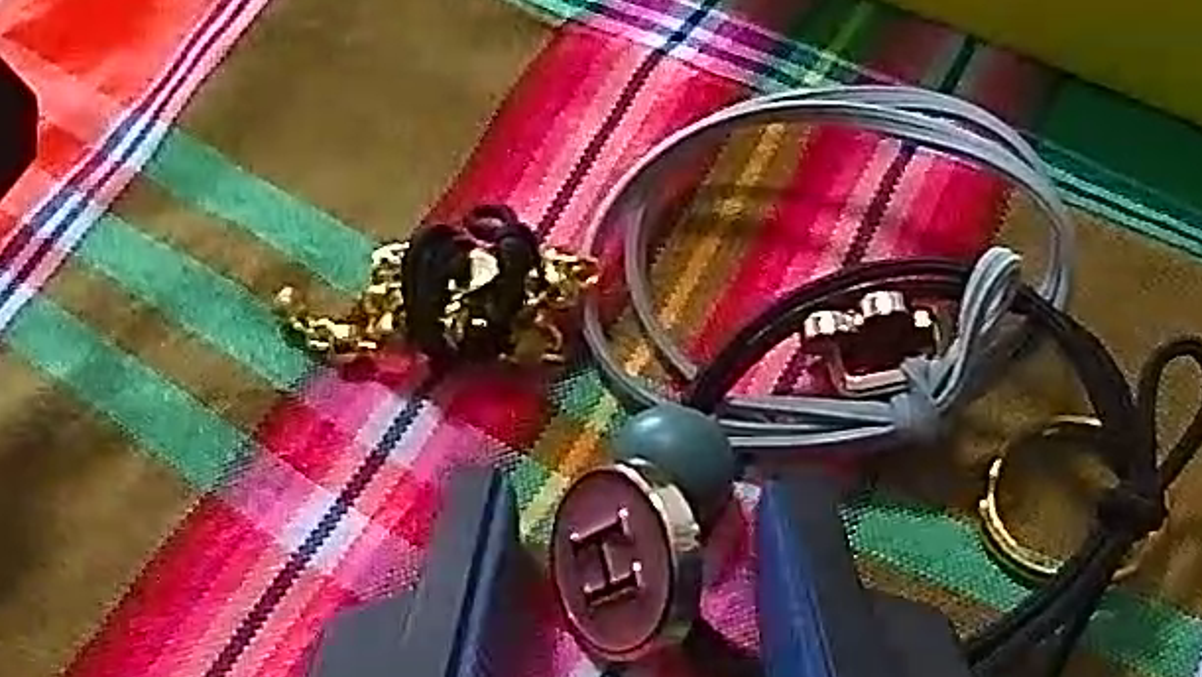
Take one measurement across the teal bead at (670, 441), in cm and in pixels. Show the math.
Actual size ≈ 1.3 cm
Edge pixels: (634, 413), (731, 491)
Size in pixels = √((731 − 634)² + (491 − 413)²) = 124 px
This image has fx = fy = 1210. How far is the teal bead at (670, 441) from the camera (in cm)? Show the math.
Depth = focal length × actual size ÷ size in pixels = 1210 × 1.3 ÷ 124 = 12.7 cm
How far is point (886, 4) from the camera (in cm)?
17.3
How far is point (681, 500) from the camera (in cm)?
11.7
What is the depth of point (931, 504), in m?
0.127
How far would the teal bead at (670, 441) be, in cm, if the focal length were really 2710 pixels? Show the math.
Depth = focal length × actual size ÷ size in pixels = 2710 × 1.3 ÷ 124 = 28.4 cm
